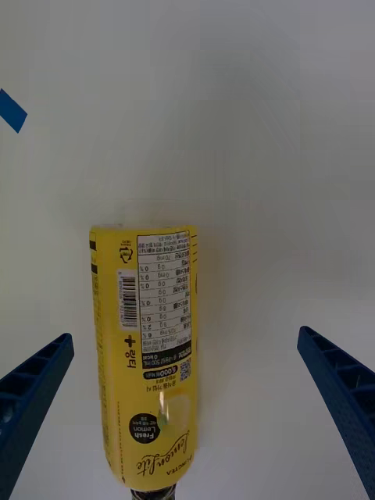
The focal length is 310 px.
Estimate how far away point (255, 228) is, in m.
0.190
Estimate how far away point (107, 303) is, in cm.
16.5
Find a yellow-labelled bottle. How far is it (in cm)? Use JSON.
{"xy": [144, 299], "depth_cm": 15.9}
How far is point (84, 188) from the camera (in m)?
0.230
